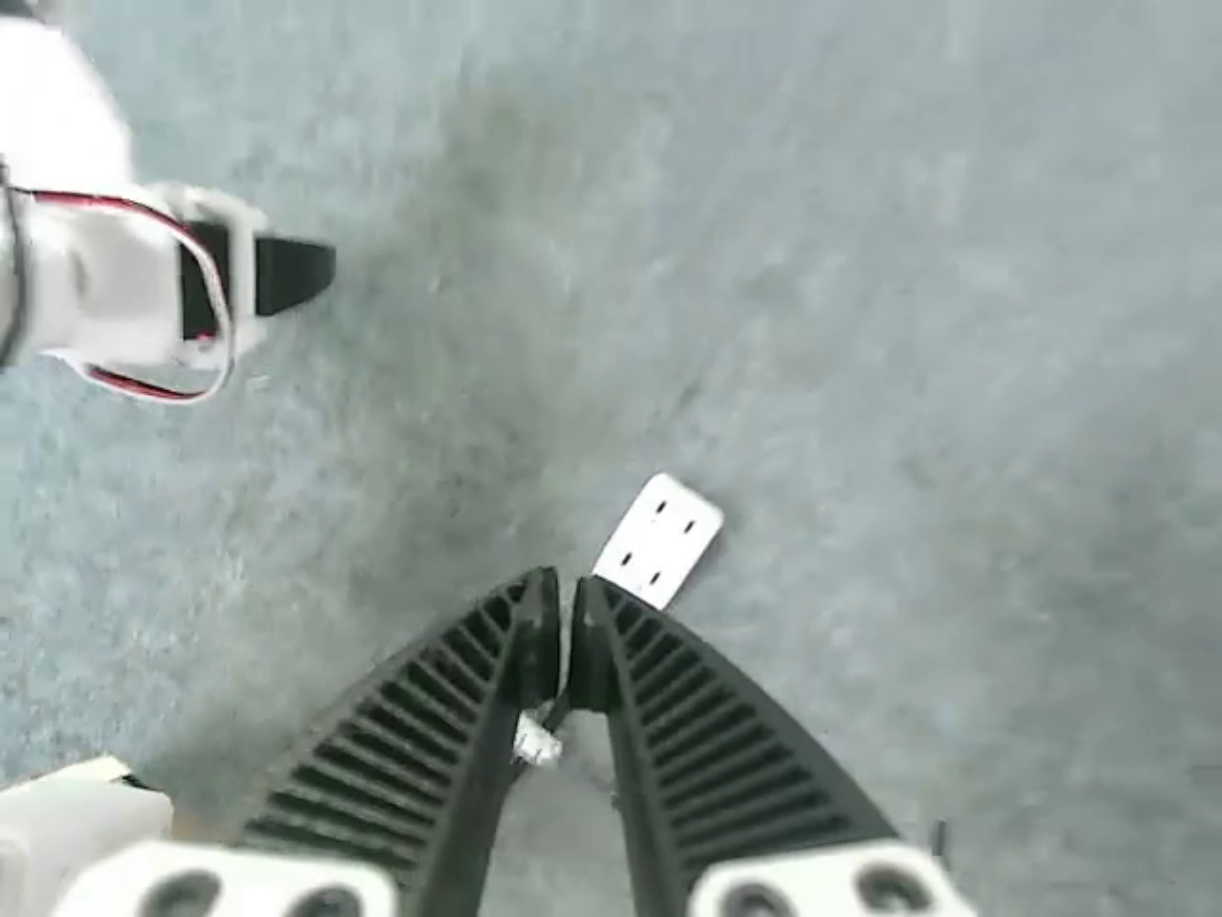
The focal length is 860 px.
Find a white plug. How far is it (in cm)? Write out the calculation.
Location: (669, 530)
Endpoints: (622, 518), (695, 565)
Size in pixels = sqrt((695 - 622)^2 + (565 - 518)^2) = 87 px
True size: about 3.1 cm
Depth = focal length * true size / size in pixels = 860 * 3.1 / 87 = 30.6 cm
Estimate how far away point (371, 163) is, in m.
0.357
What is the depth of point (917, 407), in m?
0.334
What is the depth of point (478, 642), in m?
0.111
